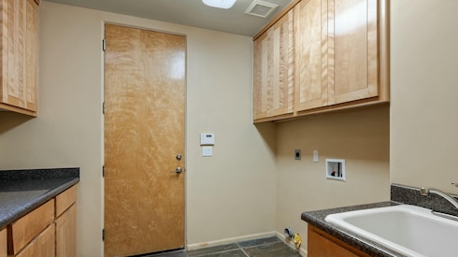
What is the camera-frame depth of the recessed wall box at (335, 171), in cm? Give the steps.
Edges: (335, 158), (335, 180)
True span across the view: about 18.7 cm
Apparent span = 180 - 158 = 22 px
Focal length: about 230 px
Depth = focal length * true span / apparent span = 230 * 18.7 / 22 = 195.5 cm
